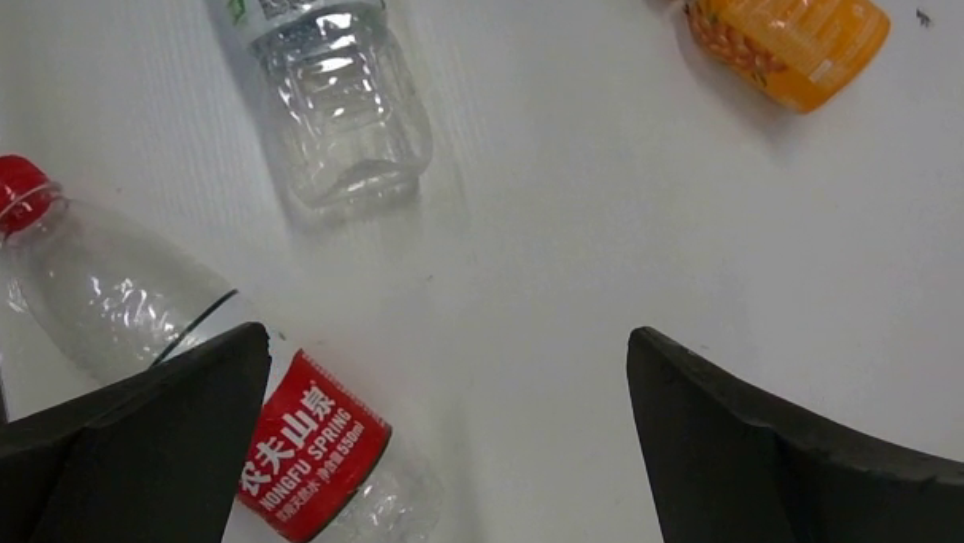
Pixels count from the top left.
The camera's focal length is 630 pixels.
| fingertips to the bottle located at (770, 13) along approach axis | 21.9 cm |
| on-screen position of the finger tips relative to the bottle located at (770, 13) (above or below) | Below |
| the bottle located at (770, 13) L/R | Right |
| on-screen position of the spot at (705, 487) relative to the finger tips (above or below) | Below |
